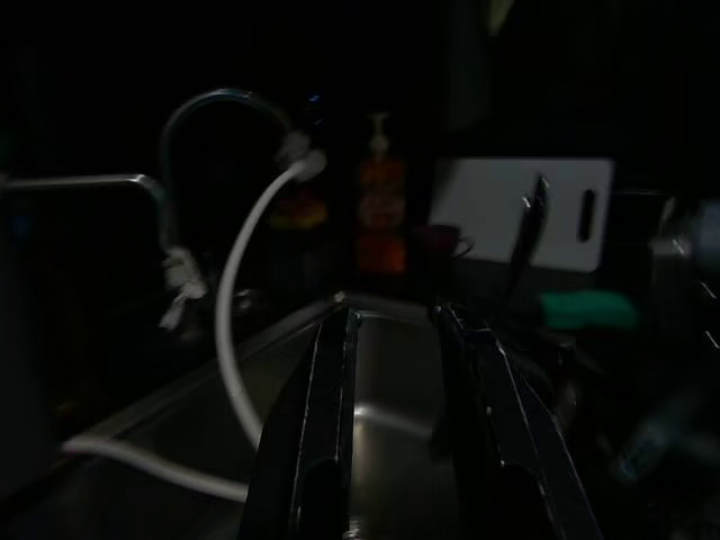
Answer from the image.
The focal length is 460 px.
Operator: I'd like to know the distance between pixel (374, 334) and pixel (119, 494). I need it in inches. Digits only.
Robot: 15.2
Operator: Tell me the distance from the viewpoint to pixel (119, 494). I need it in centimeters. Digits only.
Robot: 41.7
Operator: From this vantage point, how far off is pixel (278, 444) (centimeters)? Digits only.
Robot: 6.8
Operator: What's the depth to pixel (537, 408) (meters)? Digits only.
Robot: 0.072
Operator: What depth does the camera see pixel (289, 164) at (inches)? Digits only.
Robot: 21.9
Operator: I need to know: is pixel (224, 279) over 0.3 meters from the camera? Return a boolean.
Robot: True
